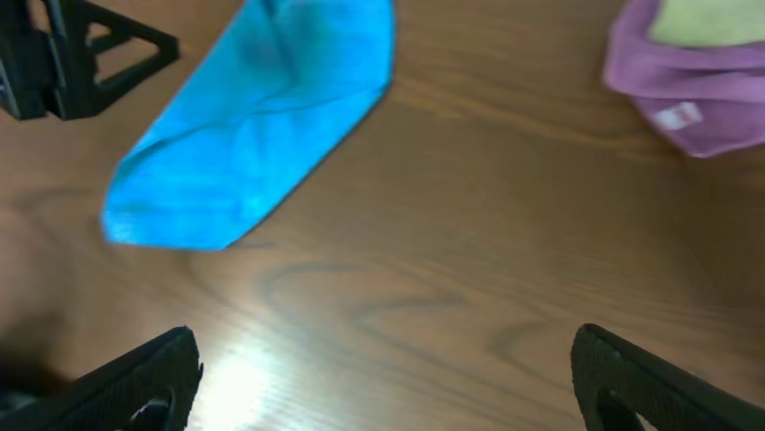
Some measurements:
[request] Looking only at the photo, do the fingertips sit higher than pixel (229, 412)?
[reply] Yes.
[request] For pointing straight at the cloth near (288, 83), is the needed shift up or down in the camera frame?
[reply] Looks like up.
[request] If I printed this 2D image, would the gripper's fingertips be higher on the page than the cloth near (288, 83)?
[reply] No.
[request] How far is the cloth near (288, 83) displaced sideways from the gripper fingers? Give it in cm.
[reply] That's 10.4cm to the left.
